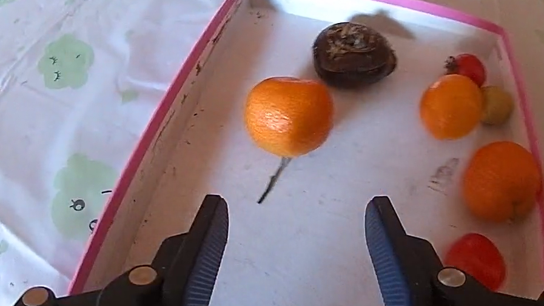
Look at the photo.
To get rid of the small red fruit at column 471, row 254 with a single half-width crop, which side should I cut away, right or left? right
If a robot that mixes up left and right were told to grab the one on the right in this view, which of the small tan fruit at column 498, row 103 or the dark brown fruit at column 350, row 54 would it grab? the dark brown fruit
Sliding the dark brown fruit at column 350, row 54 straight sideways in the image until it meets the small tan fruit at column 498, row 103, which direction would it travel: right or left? right
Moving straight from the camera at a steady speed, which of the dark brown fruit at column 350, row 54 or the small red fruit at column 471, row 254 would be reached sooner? the small red fruit
